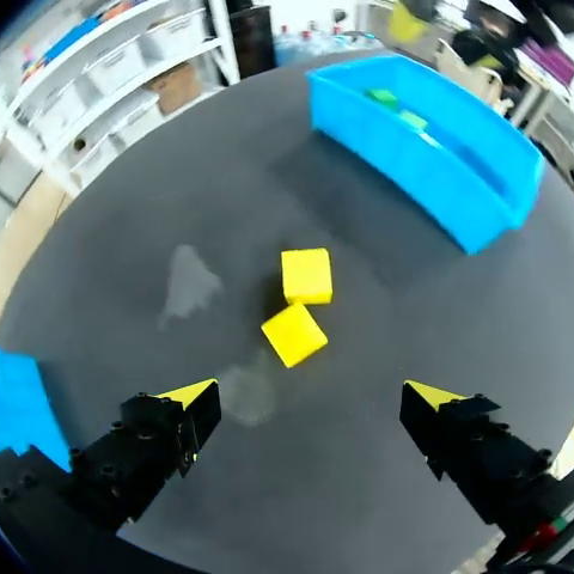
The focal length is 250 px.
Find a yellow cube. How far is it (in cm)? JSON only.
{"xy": [293, 334], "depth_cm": 15.3}
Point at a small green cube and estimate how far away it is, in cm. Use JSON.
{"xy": [408, 116], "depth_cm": 21.0}
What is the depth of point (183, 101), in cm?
104.0
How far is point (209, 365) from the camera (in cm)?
17.6
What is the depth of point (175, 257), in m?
0.200
